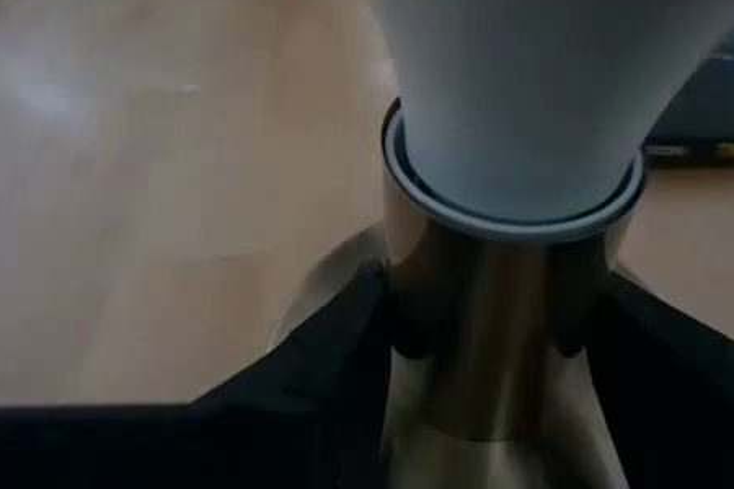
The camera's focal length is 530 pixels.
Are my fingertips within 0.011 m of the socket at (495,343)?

Nope.

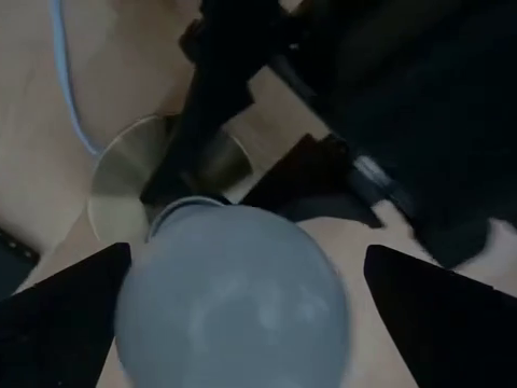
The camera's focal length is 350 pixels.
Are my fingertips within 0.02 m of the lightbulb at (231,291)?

Nope.

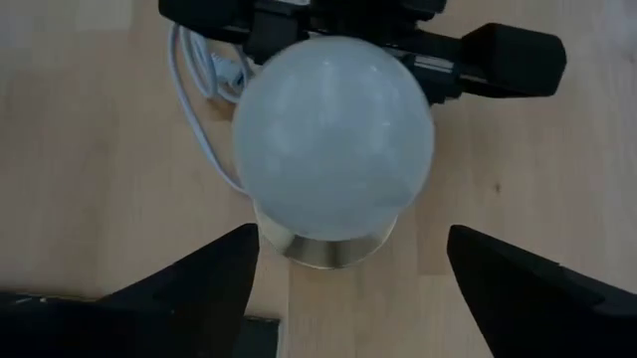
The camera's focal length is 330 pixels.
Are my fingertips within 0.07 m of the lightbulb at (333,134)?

Yep.

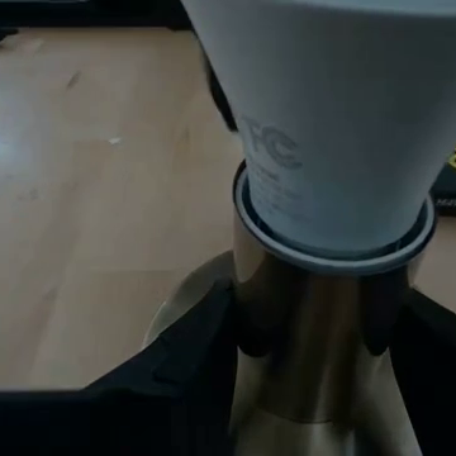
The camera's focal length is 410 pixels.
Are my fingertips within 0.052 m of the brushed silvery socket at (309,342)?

Yep.

